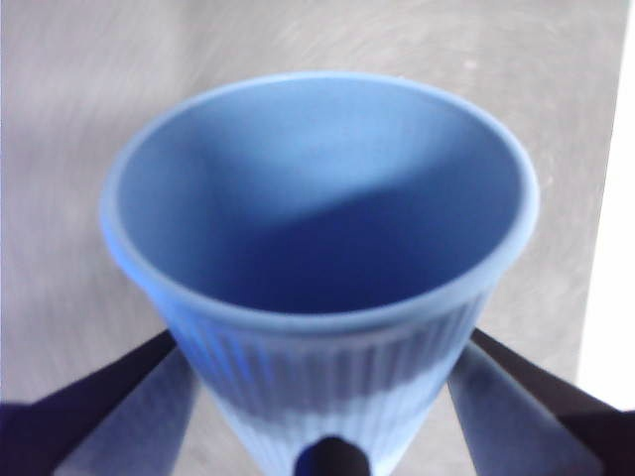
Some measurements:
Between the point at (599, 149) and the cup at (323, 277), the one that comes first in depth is the cup at (323, 277).
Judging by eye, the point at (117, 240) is 6.9 cm from the camera.
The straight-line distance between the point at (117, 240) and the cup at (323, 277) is 8.1 cm.
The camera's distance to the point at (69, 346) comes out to 19.5 cm.
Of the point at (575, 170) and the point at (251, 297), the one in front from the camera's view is the point at (251, 297).
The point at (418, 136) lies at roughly 10.9 cm from the camera.
